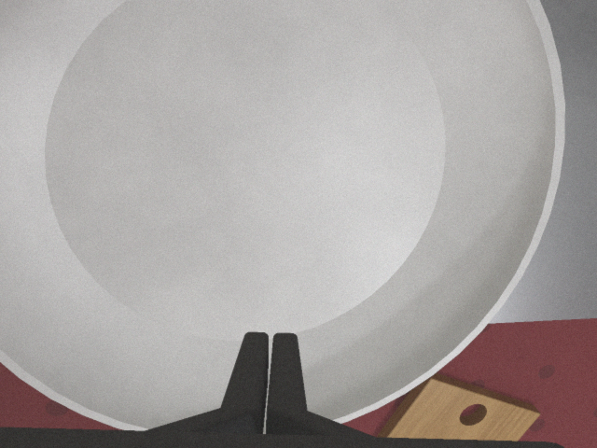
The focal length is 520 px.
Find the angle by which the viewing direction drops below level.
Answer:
~62°
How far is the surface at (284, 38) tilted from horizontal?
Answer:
~0°
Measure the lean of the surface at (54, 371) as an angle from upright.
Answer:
~21°
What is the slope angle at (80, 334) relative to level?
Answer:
~37°
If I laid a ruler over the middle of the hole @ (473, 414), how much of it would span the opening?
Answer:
~0.8 inches
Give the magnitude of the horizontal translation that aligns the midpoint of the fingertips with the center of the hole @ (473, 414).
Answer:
~9.6 inches
